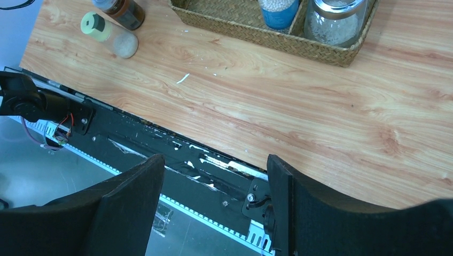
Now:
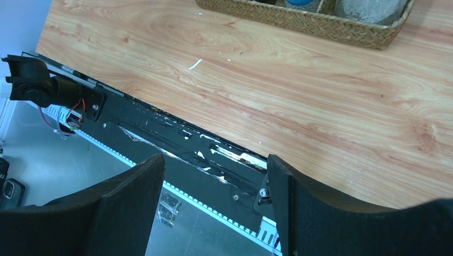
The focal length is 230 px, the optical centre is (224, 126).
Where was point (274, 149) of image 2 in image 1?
[259, 156]
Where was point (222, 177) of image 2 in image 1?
[211, 185]
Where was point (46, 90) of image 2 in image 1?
[36, 103]
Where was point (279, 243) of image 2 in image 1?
[267, 244]
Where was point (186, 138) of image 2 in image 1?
[176, 149]
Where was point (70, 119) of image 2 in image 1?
[57, 133]
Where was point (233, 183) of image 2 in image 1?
[222, 190]
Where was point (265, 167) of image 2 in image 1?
[251, 173]
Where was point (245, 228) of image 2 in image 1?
[235, 232]
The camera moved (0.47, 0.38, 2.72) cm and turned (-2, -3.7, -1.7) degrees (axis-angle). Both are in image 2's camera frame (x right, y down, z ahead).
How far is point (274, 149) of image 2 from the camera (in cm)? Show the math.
Same point in image 1: (259, 156)
Lens distortion: small
Corrected for the turn = (259, 156) rotated by (2, 3.7, 1.7) degrees = (273, 149)
Parallax in x = 273 - 274 = -1 px, too small to triangulate
Depth ~ 37.9 cm
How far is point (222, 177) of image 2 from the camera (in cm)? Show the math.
Same point in image 1: (211, 185)
Lens distortion: small
Corrected for the turn = (211, 185) rotated by (2, 3.7, 1.7) degrees = (224, 176)
Parallax in x = 224 - 222 = 2 px, too small to triangulate
Depth ~ 41.0 cm
